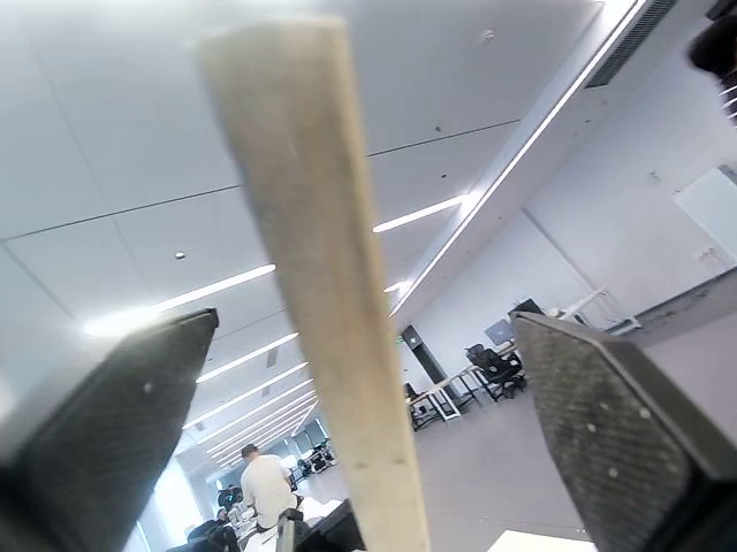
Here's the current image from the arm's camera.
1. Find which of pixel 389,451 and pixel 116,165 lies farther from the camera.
pixel 116,165
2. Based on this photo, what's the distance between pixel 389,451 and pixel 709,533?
about 2 inches
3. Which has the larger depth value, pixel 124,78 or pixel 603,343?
pixel 124,78
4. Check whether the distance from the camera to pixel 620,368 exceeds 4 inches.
no
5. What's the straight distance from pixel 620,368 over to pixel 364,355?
about 2 inches
